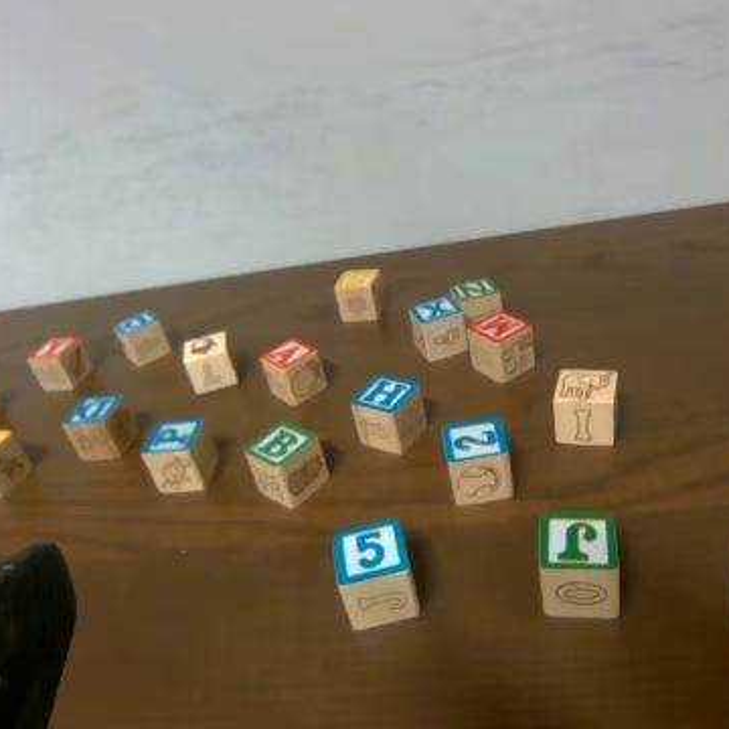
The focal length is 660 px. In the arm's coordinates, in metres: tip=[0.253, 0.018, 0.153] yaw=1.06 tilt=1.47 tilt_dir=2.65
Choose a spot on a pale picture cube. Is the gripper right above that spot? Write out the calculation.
Pale picture cube: pixel (586, 412)
Spot straight below the gripper: below the image
Error right in the image ~ 0.073 m
Error up in the image ~ 0.217 m
Image right, in the arm's axes = (cos(yaw), sin(yaw)) = (cos(1.06), sin(1.06)) = (0.489, 0.872)
Image up, in the arm's axes = (-sin(yaw), cos(yaw)) = (-0.872, 0.489)
Move = error right * image right + error up * image up = 0.073 * (0.489, 0.872) + 0.217 * (-0.872, 0.489) = (-0.154, 0.170) m
New position = tip + move = (0.253, 0.018) + (-0.154, 0.170) = (0.099, 0.188) m
Length of the move = sqrt((-0.154)**2 + 0.170**2) = 0.229 m
Lined up (within 0.02 m)? 0.229 >= 0.02, so no
